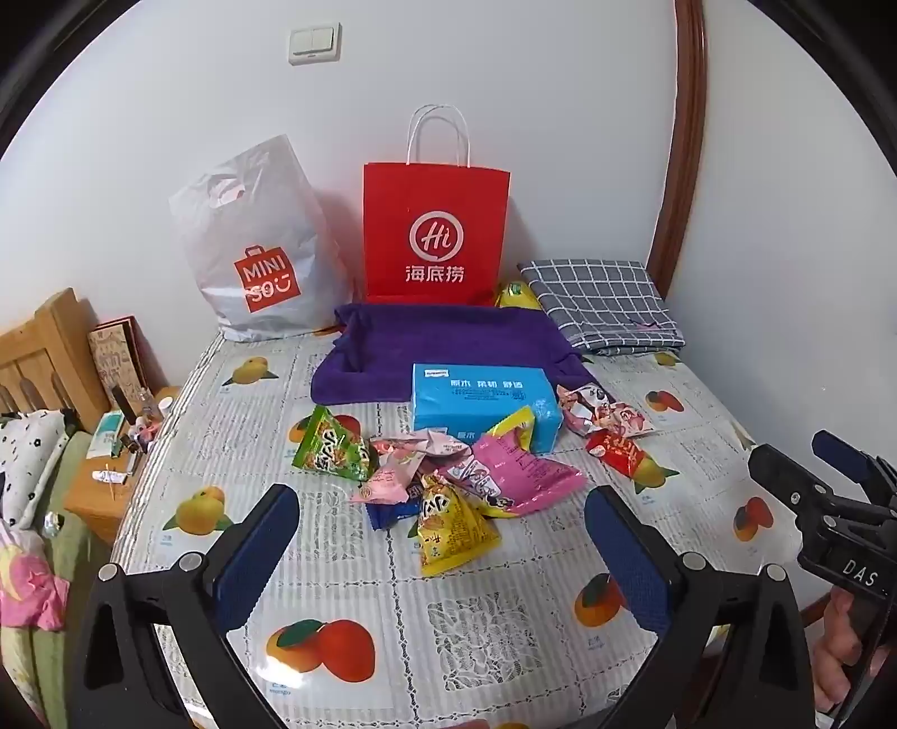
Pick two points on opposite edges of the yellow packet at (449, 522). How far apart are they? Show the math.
Actual size: about 5.4 cm
Endpoints: (417, 526), (484, 518)
Apparent size = sqrt((484 - 417)^2 + (526 - 518)^2) = 67 px
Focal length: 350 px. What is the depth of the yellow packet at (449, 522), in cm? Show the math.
Depth = focal length * actual size / apparent size = 350 * 5.4 / 67 = 28.2 cm
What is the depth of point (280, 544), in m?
0.088
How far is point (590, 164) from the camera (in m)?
0.555
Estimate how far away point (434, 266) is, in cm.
53.7
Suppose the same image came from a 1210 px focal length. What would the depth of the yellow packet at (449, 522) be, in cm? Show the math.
Depth = focal length * actual size / apparent size = 1210 * 5.4 / 67 = 97.5 cm
